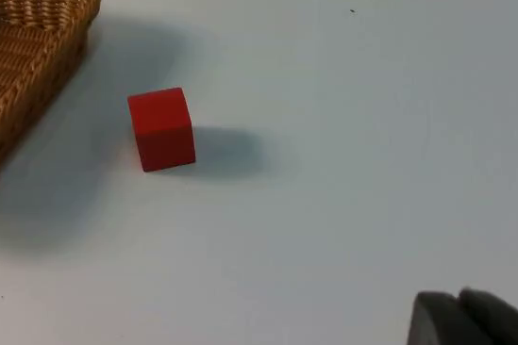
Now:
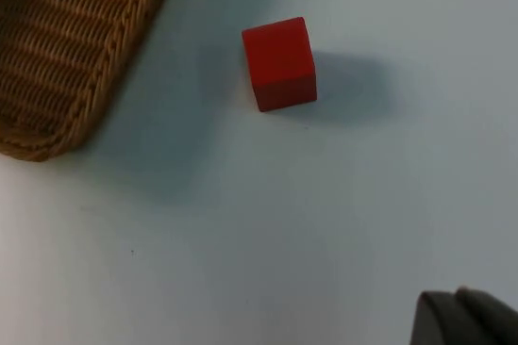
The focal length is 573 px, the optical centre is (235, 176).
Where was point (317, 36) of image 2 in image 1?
[197, 117]
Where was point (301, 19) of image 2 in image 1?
[180, 89]
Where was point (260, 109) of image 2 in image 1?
[144, 169]
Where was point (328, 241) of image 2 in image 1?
[208, 276]
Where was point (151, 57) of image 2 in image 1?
[43, 134]
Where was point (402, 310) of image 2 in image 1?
[280, 333]
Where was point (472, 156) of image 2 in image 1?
[333, 200]
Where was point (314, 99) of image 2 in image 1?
[194, 160]
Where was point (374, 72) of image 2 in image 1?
[246, 141]
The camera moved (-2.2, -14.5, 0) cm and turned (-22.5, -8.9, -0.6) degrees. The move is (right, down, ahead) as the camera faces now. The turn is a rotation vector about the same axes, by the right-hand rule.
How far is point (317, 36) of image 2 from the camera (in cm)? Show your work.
Match in image 1: (197, 117)
Lens distortion: small
Corrected for the turn = (197, 117) rotated by (22.5, 8.9, 0.6) degrees = (290, -134)
Disparity in y = -134 - 36 = -170 px
Pixels from centre = -134 - 176 = -310 px
Depth = (focal length * move down - pixels from centre * move ahead) / disparity = (573 * (-14.5) - (-310) * 0) / (-170) = (-8308.5 - 0) / (-170) = -8308.5 / (-170) = 48.9 cm
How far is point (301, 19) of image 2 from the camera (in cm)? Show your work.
Match in image 1: (180, 89)
Lens distortion: small
Corrected for the turn = (180, 89) rotated by (22.5, 8.9, 0.6) degrees = (271, -170)
Disparity in y = -170 - 19 = -189 px
Pixels from centre = -170 - 176 = -346 px
Depth = (focal length * move down - pixels from centre * move ahead) / disparity = (573 * (-14.5) - (-346) * 0) / (-189) = (-8308.5 - 0) / (-189) = -8308.5 / (-189) = 44.0 cm
